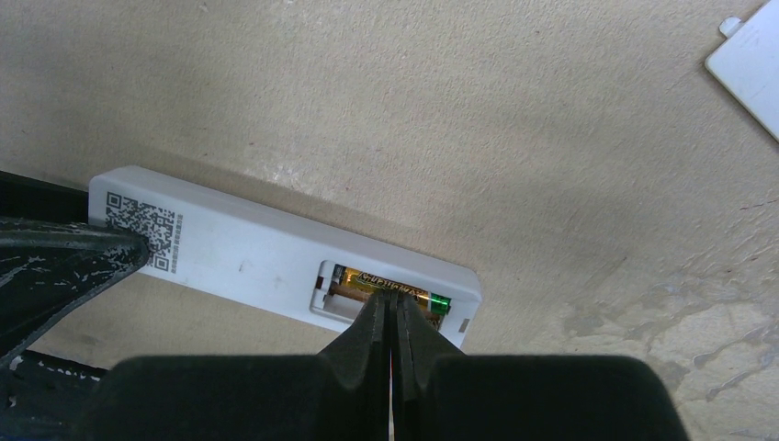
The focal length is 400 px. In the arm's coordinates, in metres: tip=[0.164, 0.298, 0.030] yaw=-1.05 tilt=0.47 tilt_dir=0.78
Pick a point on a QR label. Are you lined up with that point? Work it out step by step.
QR label: pixel (136, 216)
Spot straight below the gripper: (398, 271)
Gap right in the image ≈ -0.093 m
Gap up in the image ≈ 0.029 m
Image right, in the arm's axes = (cos(yaw), sin(yaw)) = (cos(-1.05), sin(-1.05)) = (0.498, -0.867)
Image up, in the arm's axes = (-sin(yaw), cos(yaw)) = (0.867, 0.498)
Move = gap right · image right + gap up · image up = -0.093 · (0.498, -0.867) + 0.029 · (0.867, 0.498) = (-0.021, 0.095) m
Goal = tip + move = (0.164, 0.298) + (-0.021, 0.095) = (0.143, 0.393) m
Distance to move = √((-0.021)² + 0.095²) = 0.097 m
Lined up (within 0.02 m)? 0.097 ≥ 0.02, so no
